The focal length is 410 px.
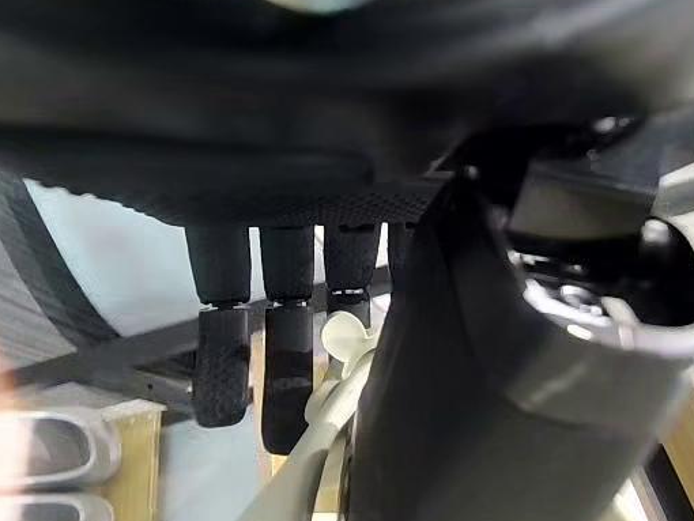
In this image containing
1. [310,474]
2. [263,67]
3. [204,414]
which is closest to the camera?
[263,67]

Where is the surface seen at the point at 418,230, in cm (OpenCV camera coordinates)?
(1.1, -0.5, 6.7)

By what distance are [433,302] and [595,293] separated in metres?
0.021

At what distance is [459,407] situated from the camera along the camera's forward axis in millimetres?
54

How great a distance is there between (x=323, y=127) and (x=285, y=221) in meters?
0.043

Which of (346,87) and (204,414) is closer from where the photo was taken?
(346,87)

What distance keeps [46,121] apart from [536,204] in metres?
0.064

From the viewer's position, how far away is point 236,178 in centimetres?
6.2

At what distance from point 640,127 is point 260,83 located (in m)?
0.050

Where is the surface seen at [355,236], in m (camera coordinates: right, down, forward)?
(0.003, -0.008, 0.135)

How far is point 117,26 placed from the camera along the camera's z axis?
0.043m

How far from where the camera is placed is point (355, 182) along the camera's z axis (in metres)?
0.065

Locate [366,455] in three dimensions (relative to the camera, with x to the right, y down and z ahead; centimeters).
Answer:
(0.3, 3.4, 7.2)

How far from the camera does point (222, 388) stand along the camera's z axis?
13.9cm

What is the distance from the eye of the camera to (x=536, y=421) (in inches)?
1.96

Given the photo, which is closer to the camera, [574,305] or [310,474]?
[574,305]

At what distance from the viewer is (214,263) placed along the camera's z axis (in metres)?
0.136

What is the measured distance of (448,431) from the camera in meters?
0.056

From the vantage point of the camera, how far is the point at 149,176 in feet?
0.198

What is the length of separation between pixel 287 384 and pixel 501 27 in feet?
0.417

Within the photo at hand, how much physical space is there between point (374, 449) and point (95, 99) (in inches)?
2.54

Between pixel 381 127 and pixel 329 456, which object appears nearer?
pixel 381 127

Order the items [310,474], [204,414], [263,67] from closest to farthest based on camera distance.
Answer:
1. [263,67]
2. [310,474]
3. [204,414]
